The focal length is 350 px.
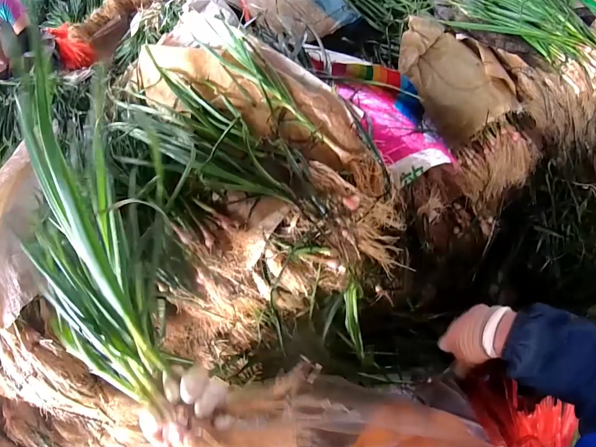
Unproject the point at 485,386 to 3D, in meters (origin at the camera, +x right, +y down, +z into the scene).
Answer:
(0.311, 0.280, 0.479)

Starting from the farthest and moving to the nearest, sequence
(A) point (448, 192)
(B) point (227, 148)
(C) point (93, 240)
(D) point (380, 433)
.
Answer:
(A) point (448, 192) → (B) point (227, 148) → (D) point (380, 433) → (C) point (93, 240)

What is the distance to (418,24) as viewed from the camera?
658 mm

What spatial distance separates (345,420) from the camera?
40.7 cm

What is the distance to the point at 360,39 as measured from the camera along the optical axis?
31.12 inches

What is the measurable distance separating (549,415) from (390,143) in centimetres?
50.1

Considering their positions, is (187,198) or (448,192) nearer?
(187,198)

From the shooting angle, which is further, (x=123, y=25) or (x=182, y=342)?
(x=123, y=25)

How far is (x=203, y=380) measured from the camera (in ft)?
0.911

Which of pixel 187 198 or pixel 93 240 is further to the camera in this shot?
pixel 187 198

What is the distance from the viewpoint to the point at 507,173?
617 mm

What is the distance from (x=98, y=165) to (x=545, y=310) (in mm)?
534

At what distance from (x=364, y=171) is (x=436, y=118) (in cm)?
28.3

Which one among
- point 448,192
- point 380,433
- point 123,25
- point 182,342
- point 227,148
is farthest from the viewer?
point 123,25

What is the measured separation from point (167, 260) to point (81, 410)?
1.091ft

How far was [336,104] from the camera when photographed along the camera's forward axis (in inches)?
18.89

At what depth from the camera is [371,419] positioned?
1.335 feet

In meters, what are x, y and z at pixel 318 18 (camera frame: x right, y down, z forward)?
(0.049, -0.553, 0.823)

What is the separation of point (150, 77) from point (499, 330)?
0.757 meters

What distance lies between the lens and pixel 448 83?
63.6 cm

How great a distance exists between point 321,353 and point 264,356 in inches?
4.04

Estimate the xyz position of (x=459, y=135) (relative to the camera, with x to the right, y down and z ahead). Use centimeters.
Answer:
(32.4, -17.4, 63.1)

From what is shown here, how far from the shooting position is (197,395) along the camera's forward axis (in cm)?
26.0
